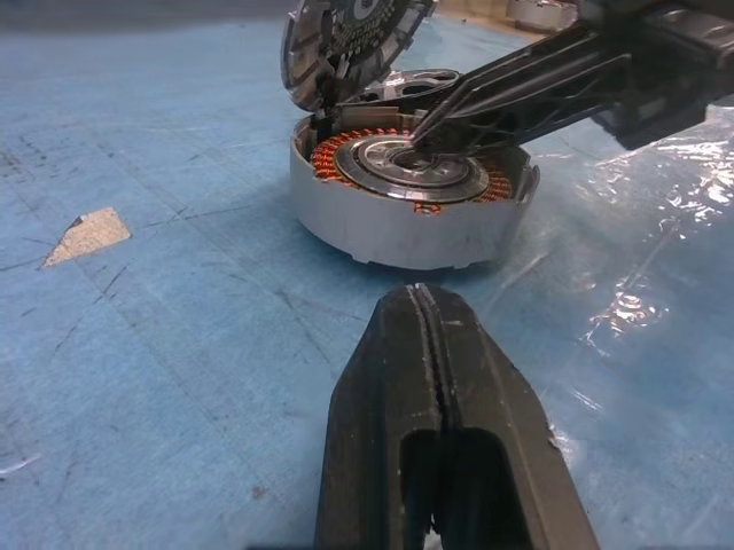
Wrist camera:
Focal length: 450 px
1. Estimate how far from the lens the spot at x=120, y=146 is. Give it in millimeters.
218 mm
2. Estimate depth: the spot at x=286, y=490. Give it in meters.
0.097 m
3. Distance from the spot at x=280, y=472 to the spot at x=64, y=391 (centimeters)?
5.8 cm
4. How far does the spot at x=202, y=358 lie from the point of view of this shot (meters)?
0.123 m
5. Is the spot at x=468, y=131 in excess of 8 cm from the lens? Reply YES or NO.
YES
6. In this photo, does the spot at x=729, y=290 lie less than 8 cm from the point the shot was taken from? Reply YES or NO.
NO
